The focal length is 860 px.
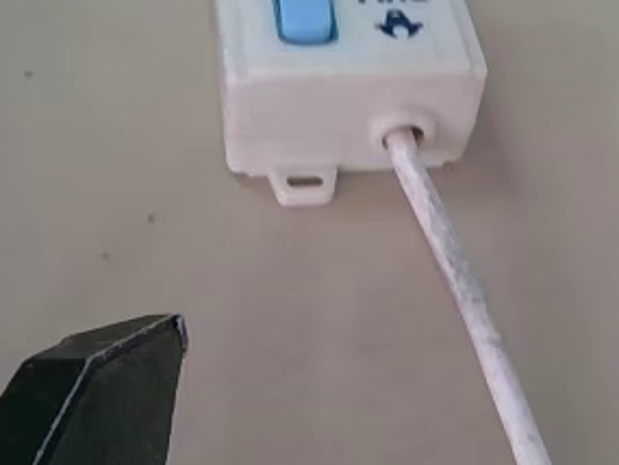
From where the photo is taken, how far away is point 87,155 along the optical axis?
0.677ft

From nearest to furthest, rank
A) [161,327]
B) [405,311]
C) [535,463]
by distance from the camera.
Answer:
[161,327], [535,463], [405,311]

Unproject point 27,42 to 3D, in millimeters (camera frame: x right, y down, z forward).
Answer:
(-71, -48, 224)

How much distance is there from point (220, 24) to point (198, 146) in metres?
0.04

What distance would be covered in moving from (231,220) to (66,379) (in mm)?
128

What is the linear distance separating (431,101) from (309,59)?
28 millimetres

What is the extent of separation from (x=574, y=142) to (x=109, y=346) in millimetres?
173

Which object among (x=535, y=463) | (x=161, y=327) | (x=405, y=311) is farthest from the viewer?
(x=405, y=311)

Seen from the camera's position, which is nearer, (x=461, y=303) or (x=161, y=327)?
(x=161, y=327)

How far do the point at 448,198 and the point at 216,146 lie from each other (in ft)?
0.19

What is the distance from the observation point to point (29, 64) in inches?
8.64

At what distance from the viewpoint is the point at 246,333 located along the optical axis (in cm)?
18.4

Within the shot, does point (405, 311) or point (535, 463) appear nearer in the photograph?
point (535, 463)

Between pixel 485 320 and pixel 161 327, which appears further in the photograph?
pixel 485 320

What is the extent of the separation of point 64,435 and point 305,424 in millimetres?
107

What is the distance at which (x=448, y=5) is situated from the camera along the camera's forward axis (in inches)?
7.52

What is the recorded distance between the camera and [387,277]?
19.6cm

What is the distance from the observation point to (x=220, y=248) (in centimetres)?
19.6

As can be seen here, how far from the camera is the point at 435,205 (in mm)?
177

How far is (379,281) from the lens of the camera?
0.20m

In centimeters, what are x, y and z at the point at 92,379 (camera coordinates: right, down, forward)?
(-1.8, 1.3, 7.5)

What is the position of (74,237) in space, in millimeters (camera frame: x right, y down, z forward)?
(-51, 1, 193)

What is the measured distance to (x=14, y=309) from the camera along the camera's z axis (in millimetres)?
181
